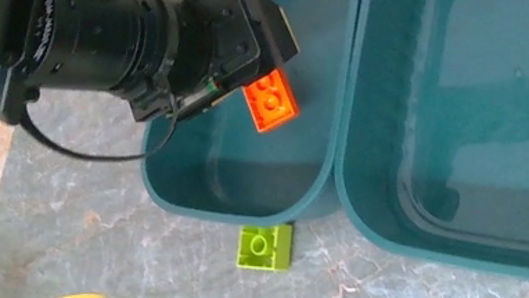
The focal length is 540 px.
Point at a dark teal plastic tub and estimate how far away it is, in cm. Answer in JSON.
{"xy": [511, 124], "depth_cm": 32.8}
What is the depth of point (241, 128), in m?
0.436
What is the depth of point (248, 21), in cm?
29.8
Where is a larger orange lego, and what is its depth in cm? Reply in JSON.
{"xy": [272, 100], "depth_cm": 39.7}
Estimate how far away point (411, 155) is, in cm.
35.4
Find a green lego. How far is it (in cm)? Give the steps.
Location: (265, 246)
Endpoints: (238, 248), (290, 248)
Span in pixels = 290 - 238 = 52 px
Actual span ~ 3.8 cm
Distance = focal length * actual span / span in pixels = 540 * 3.8 / 52 = 39.5 cm
